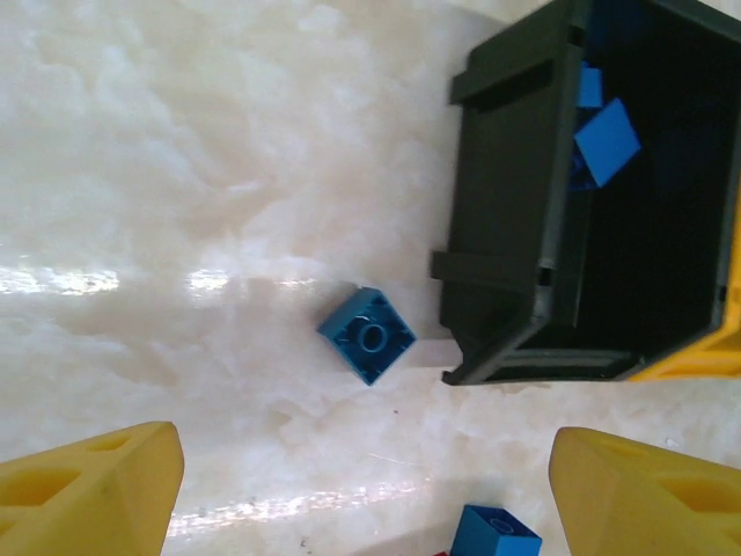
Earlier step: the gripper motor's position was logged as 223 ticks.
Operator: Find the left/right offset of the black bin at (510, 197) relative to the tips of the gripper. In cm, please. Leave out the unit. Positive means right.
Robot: 6.0
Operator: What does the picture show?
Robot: A yellow gripper is over a shiny, marbled pale surface with blue toy bricks on it and a black bin holding more blue pieces.
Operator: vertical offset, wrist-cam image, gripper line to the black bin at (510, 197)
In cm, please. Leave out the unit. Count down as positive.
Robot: -2.0
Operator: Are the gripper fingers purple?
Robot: No, they're yellow.
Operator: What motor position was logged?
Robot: 223 ticks
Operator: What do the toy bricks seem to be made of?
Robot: They seem to be made of plastic.
